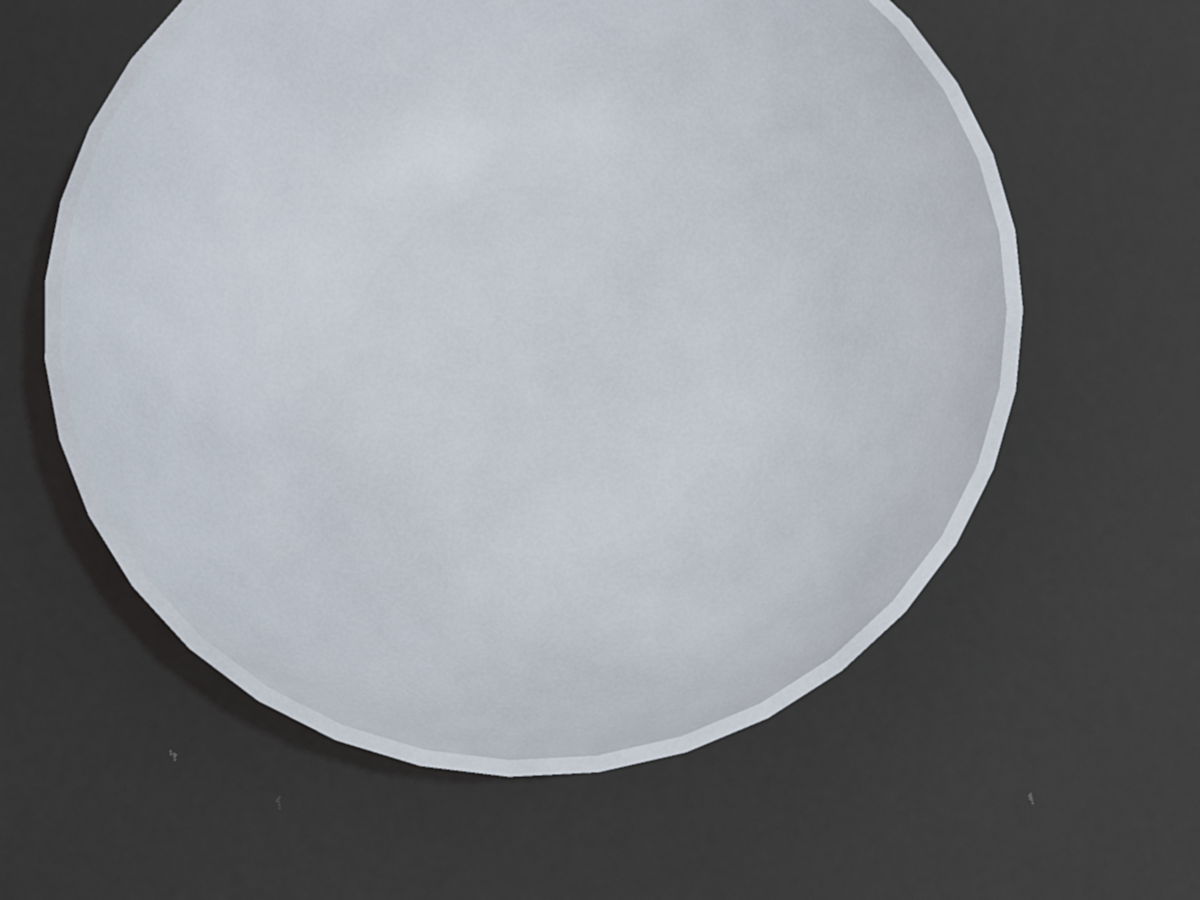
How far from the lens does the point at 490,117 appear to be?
0.639 meters

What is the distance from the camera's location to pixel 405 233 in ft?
2.083

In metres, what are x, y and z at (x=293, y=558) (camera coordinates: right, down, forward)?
(-0.060, 0.021, 0.604)

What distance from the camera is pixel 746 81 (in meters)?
0.628

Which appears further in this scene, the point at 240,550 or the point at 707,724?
the point at 240,550

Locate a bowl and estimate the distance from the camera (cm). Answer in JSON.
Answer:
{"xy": [532, 357], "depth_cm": 62.6}

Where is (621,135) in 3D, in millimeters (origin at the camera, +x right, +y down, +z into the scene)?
(4, -65, 638)

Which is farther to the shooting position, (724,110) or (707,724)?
(724,110)

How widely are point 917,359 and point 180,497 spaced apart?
147 mm

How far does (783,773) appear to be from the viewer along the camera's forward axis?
23.75 inches

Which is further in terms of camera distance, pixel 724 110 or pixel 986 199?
pixel 724 110

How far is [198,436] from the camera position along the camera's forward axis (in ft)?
1.993

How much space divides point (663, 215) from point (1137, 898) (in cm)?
16.8

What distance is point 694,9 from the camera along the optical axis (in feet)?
2.055

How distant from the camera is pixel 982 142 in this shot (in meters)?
0.594

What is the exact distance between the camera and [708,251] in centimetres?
63.2

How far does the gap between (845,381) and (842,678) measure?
2.34 inches

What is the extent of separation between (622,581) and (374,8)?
12.8 centimetres
